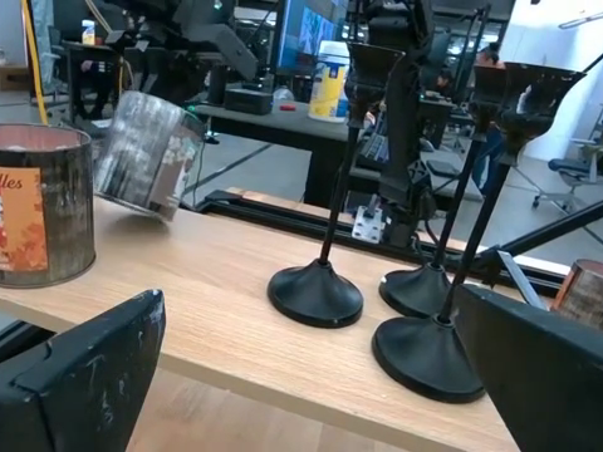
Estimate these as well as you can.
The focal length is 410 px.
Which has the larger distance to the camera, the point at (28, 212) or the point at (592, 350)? the point at (28, 212)
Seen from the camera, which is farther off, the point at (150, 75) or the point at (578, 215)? the point at (578, 215)
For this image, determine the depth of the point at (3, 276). 23.0 cm
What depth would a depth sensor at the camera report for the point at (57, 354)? 6.6 cm
